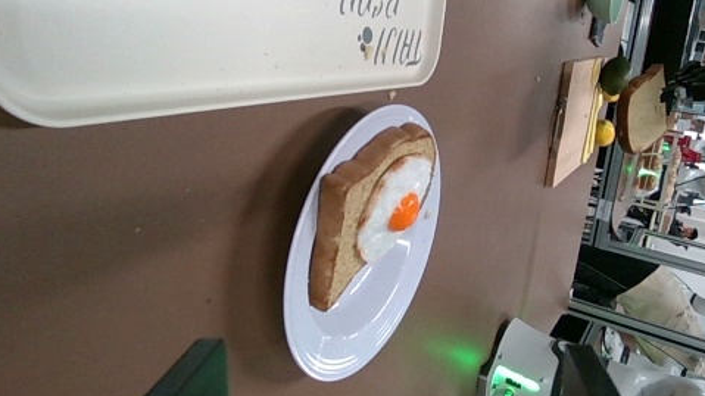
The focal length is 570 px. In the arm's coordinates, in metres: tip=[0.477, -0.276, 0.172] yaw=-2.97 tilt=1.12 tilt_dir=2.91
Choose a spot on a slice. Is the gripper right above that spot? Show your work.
Slice: pixel (351, 190)
Going straight down, the gripper lands at: (35, 228)
Offset right in the image ≈ 0.155 m
Offset up in the image ≈ -0.046 m, after correcting for the viewing angle (in raw pixels, the point is above the landing spot)
Image right, in the arm's axes = (cos(yaw), sin(yaw)) = (cos(-2.97), sin(-2.97)) = (-0.985, -0.171)
Image up, in the arm's axes = (-sin(yaw), cos(yaw)) = (0.171, -0.985)
Move = offset right * image right + offset up * image up = 0.155 * (-0.985, -0.171) + (-0.046) * (0.171, -0.985) = (-0.161, 0.019) m
Target = tip + move = (0.477, -0.276) + (-0.161, 0.019) = (0.316, -0.257) m
Length of the move = sqrt((-0.161)^2 + 0.019^2) = 0.162 m
Lined up (within 0.02 m)? 0.162 >= 0.02, so no
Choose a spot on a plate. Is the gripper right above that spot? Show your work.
Plate: pixel (331, 343)
Going straight down, the gripper lands at: (35, 228)
Offset right in the image ≈ 0.151 m
Offset up in the image ≈ -0.182 m
Image right, in the arm's axes = (cos(yaw), sin(yaw)) = (cos(-2.97), sin(-2.97)) = (-0.985, -0.171)
Image up, in the arm's axes = (-sin(yaw), cos(yaw)) = (0.171, -0.985)
Move = offset right * image right + offset up * image up = 0.151 * (-0.985, -0.171) + (-0.182) * (0.171, -0.985) = (-0.180, 0.153) m
Target = tip + move = (0.477, -0.276) + (-0.180, 0.153) = (0.297, -0.123) m
Length of the move = sqrt((-0.180)^2 + 0.153^2) = 0.236 m
Lined up (within 0.02 m)? 0.236 >= 0.02, so no
